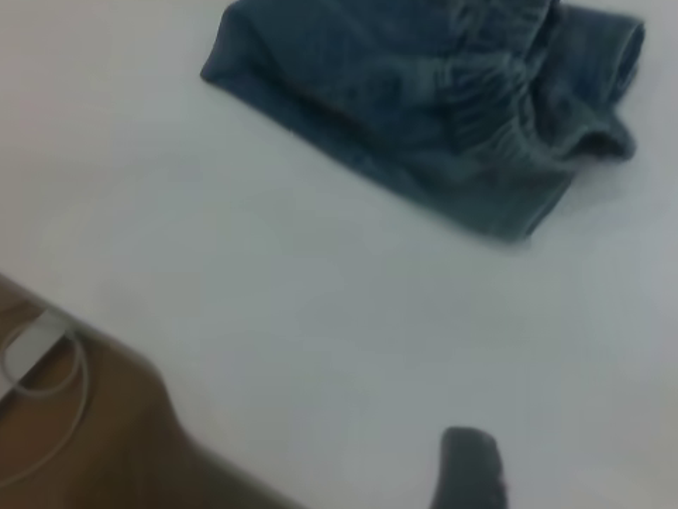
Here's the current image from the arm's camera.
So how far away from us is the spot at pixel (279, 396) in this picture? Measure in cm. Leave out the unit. 46.2
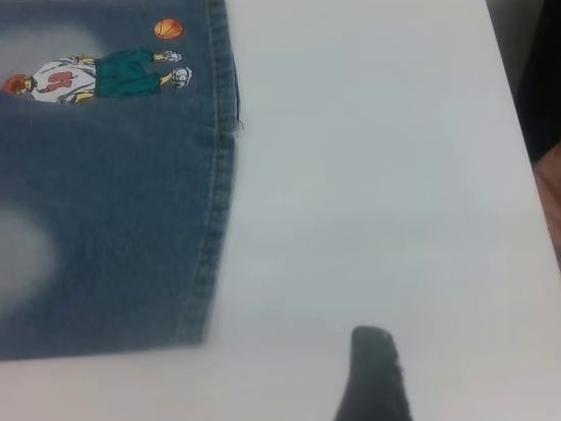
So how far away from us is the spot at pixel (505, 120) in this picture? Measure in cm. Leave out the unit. 53.8
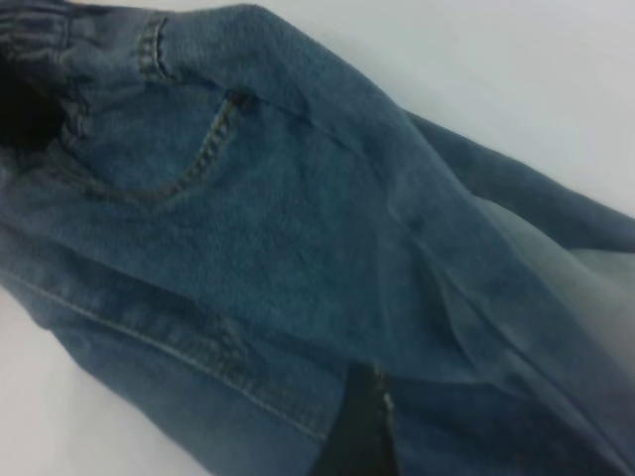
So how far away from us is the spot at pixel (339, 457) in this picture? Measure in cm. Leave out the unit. 8.9
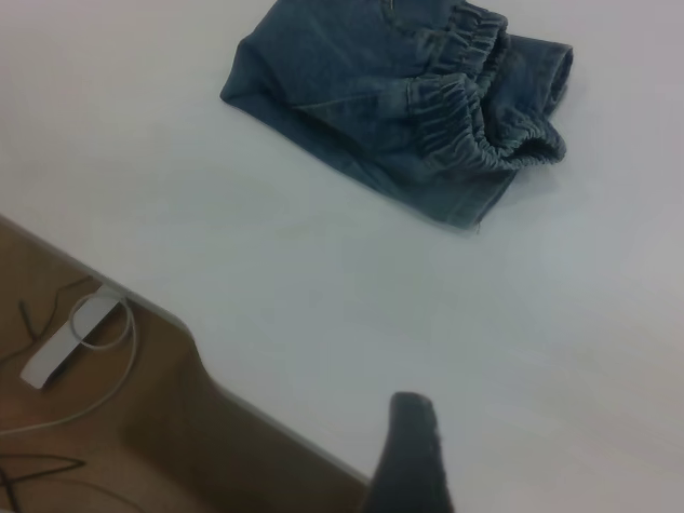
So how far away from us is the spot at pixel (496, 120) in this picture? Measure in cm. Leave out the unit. 44.8
